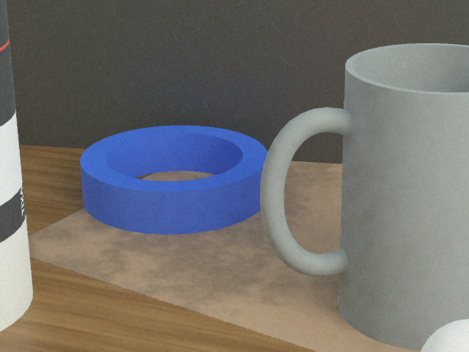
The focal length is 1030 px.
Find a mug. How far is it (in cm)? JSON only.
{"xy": [390, 192], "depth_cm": 40.4}
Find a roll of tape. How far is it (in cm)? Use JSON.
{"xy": [173, 198], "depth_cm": 52.4}
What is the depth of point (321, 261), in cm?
43.5
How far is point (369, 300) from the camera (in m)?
0.428
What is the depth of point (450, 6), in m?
0.576
